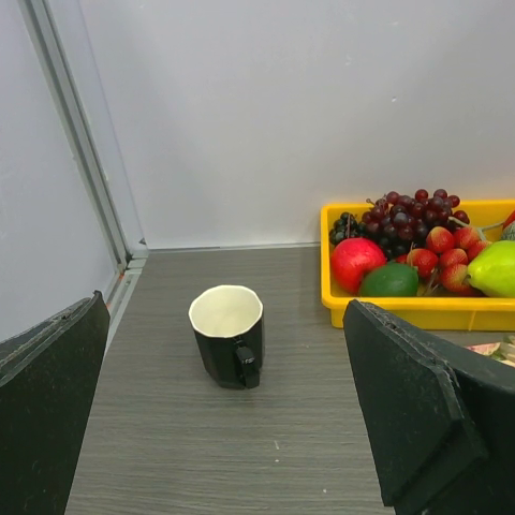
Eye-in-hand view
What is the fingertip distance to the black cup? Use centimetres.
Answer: 37 centimeters
